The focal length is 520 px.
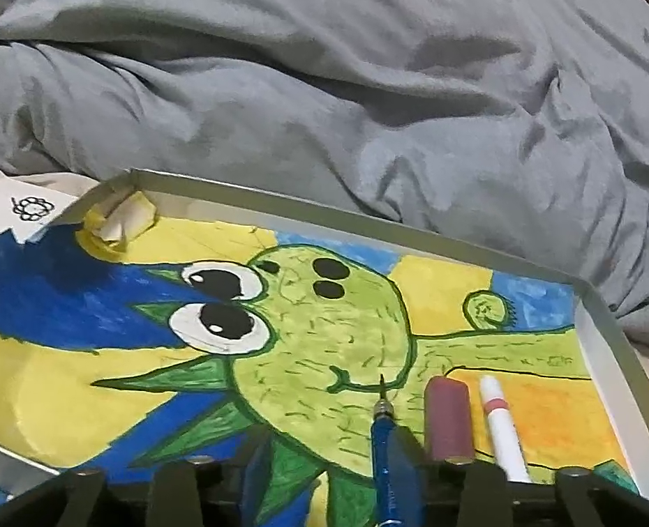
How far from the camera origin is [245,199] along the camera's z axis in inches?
14.45

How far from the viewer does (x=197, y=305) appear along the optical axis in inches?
11.45

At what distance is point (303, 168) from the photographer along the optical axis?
0.363 m

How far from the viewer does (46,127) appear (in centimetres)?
38.4

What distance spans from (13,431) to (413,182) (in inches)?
11.79

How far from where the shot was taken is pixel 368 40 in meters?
0.390

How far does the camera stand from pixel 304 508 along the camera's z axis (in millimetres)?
188

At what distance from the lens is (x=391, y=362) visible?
0.282m

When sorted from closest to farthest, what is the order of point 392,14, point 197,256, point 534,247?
point 197,256, point 534,247, point 392,14

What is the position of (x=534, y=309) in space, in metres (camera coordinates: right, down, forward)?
(0.150, 0.031, 0.350)

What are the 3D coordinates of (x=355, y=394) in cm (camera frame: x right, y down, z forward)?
(1.5, 6.5, 25.4)

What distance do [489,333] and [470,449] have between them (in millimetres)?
121

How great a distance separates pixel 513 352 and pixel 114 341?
0.774 feet

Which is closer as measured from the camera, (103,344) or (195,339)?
(103,344)

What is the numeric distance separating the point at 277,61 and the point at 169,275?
191 mm

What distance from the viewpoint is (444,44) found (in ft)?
1.340

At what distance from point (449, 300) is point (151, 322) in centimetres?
19.2

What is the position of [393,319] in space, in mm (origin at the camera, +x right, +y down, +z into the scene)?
(42, 34, 317)

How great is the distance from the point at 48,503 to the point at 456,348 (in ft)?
0.859

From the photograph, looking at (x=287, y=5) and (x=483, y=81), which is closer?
(x=287, y=5)

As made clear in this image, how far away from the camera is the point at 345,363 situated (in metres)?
0.273

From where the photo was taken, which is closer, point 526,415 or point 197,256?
point 526,415

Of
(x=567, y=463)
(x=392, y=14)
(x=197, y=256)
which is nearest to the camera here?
(x=567, y=463)
